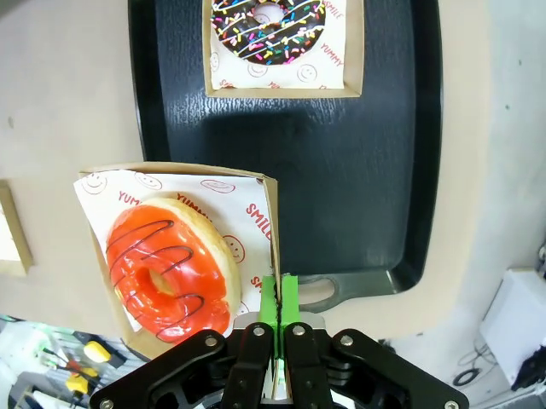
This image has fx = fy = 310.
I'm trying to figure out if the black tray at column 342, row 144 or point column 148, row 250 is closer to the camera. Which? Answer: It looks like point column 148, row 250 is nearer.
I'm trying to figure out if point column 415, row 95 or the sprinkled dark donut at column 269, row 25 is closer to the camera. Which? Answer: It looks like the sprinkled dark donut at column 269, row 25 is nearer.
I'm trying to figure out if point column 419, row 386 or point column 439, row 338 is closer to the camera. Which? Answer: It looks like point column 419, row 386 is nearer.
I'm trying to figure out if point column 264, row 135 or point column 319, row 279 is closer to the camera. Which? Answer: It looks like point column 264, row 135 is nearer.
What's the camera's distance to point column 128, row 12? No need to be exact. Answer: 22 cm or so.
